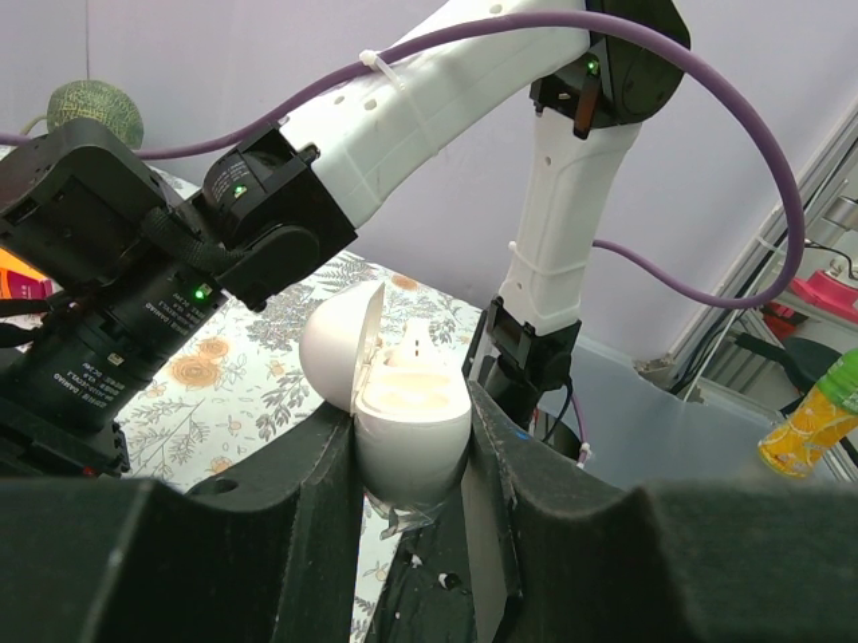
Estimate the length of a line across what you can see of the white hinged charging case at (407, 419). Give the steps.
Physical size ≈ 5.3 cm
Edges: (339, 294), (448, 492)
Size in pixels = √((448 - 339)² + (492 - 294)²) = 226 px
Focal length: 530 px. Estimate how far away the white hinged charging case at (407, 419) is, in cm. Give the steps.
Distance from the camera = focal length · physical size / size in pixels = 530 · 5.3 / 226 = 12.4 cm
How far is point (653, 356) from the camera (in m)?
0.824
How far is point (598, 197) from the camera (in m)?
0.406
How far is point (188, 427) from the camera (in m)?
0.436
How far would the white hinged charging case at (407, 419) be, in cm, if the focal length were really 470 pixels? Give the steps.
Distance from the camera = focal length · physical size / size in pixels = 470 · 5.3 / 226 = 11.0 cm
